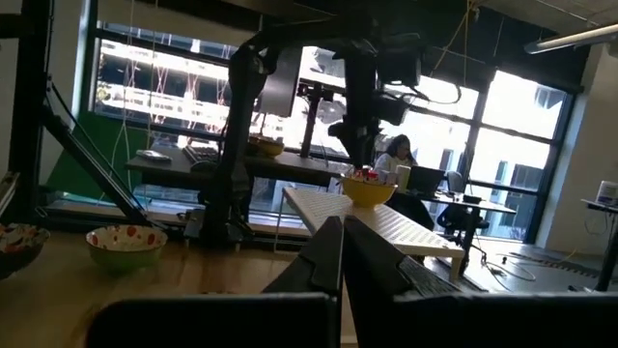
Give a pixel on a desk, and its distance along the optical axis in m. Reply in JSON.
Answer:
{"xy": [444, 199], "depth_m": 2.719}

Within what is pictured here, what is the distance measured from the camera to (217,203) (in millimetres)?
679

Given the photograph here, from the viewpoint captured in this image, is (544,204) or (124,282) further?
(544,204)

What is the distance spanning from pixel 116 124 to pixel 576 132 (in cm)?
531.0

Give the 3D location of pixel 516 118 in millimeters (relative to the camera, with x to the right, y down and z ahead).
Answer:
(2509, -701, 3885)

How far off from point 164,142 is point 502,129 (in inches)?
155.40

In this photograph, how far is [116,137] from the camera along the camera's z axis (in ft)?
9.801

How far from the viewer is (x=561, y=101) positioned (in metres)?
3.952

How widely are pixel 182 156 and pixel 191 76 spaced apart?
207.1 cm

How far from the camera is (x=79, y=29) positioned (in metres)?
2.694

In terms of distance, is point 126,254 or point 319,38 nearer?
point 126,254

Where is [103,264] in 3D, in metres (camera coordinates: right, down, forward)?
(-0.333, 0.141, 0.489)

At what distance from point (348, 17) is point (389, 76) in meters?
0.125

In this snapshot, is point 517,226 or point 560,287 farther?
point 517,226

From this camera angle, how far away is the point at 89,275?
490 mm

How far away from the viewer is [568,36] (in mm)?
3287

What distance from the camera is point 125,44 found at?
9.676 feet

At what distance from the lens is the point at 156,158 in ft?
3.913
